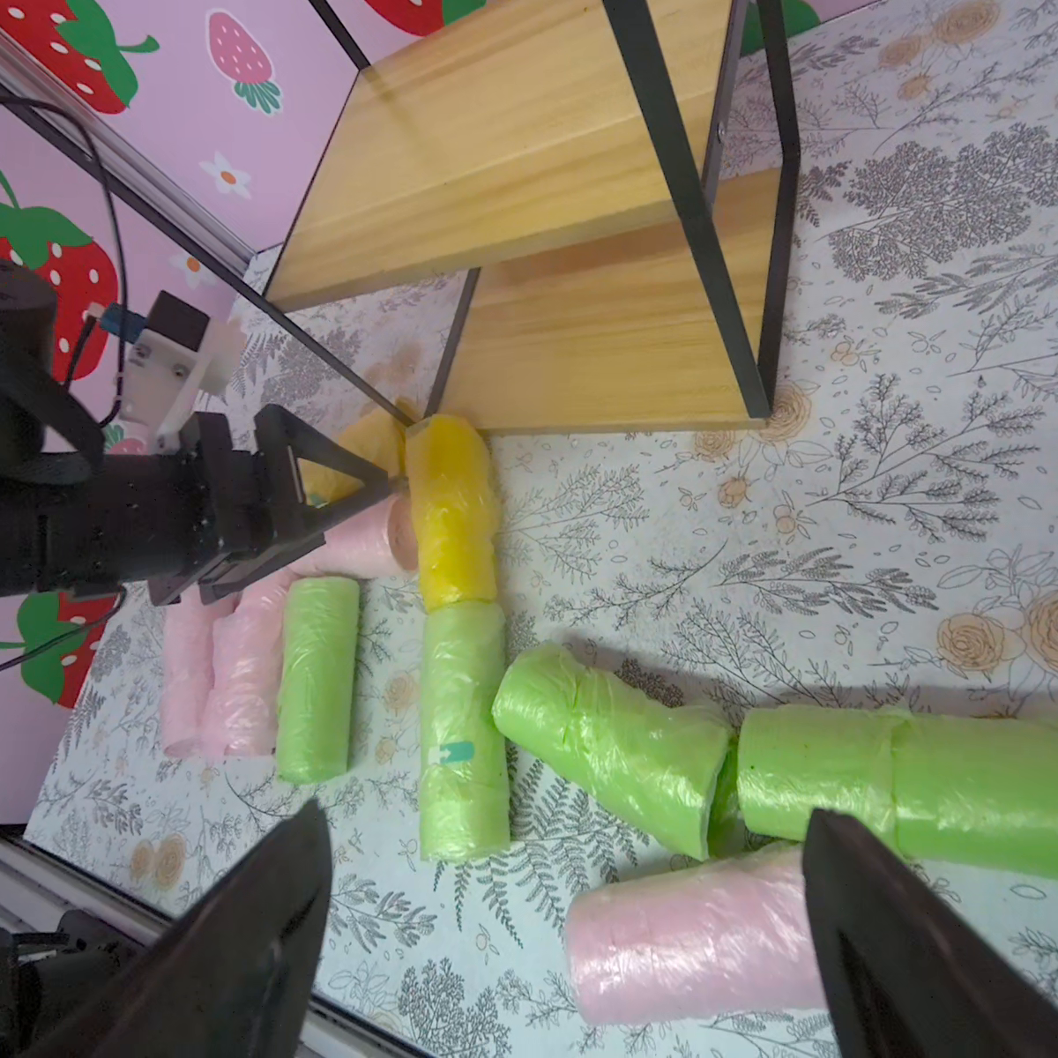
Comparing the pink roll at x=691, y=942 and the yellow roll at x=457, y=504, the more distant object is the yellow roll.
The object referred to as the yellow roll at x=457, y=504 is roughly 13.5 cm long.
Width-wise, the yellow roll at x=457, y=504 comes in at 6.2 cm.
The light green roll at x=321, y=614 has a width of 4.9 cm.
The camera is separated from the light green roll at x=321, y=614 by 45.1 cm.
